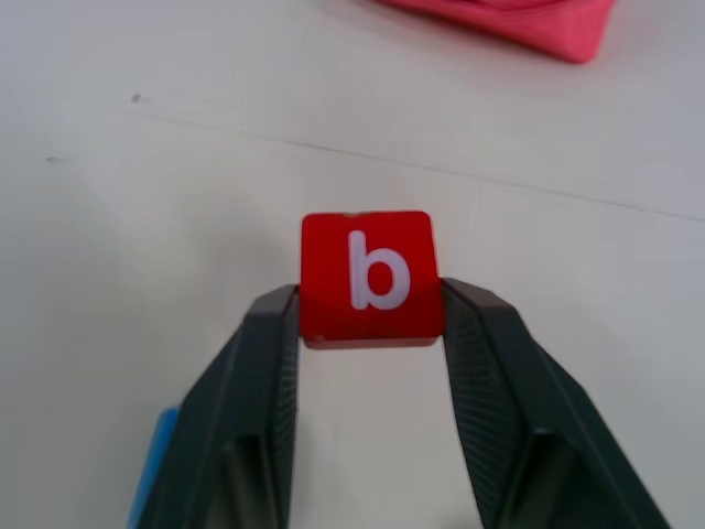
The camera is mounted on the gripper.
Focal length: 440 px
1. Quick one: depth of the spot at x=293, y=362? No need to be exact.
3 inches
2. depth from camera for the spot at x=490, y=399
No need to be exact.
3 inches
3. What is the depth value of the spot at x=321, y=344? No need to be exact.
4 inches
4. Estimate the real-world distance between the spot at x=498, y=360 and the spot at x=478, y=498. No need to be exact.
1 inch
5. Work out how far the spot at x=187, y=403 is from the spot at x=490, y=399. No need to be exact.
2 inches
